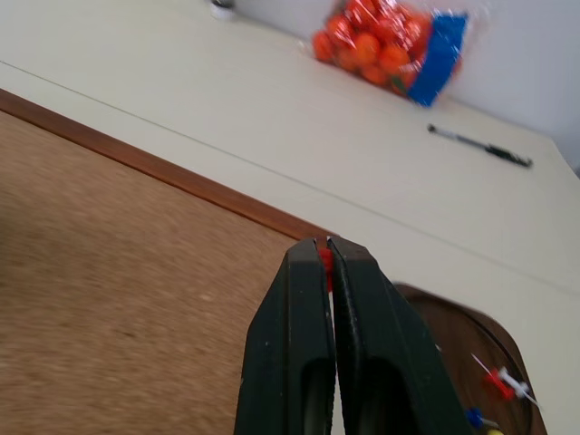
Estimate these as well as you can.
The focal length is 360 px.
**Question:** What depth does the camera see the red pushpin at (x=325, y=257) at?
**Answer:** Approximately 8.7cm

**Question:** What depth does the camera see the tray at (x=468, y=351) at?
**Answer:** Approximately 19.2cm

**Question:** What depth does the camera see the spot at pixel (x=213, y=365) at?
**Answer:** Approximately 14.2cm

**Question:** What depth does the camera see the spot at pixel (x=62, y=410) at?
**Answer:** Approximately 11.7cm

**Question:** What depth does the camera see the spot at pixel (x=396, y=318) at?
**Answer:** Approximately 6.5cm

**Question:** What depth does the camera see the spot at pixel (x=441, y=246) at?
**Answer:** Approximately 27.4cm

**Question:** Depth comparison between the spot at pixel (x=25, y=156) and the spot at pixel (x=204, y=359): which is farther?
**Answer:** The spot at pixel (x=25, y=156)

